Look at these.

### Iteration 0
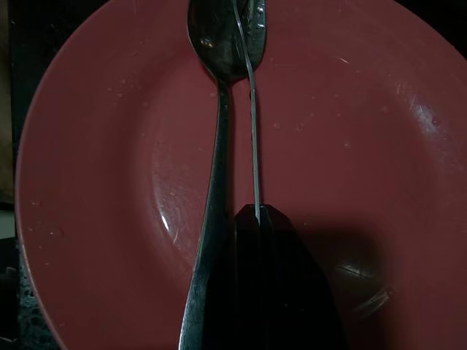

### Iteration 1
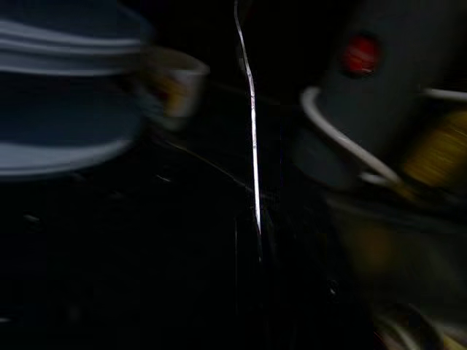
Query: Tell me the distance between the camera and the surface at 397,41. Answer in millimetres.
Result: I'd say 316 millimeters.
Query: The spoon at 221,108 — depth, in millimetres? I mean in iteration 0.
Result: It's roughly 128 millimeters from the lens.
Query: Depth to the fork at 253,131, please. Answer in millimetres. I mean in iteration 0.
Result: Somewhere near 125 millimeters.
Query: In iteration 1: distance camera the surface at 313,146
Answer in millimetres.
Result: Roughly 405 millimeters.
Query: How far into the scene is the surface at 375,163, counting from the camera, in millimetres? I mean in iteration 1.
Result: About 373 millimeters.
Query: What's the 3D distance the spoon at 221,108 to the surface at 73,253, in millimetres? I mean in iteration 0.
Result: 79 millimeters or so.
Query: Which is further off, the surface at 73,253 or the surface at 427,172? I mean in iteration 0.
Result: The surface at 427,172 is the more distant one.
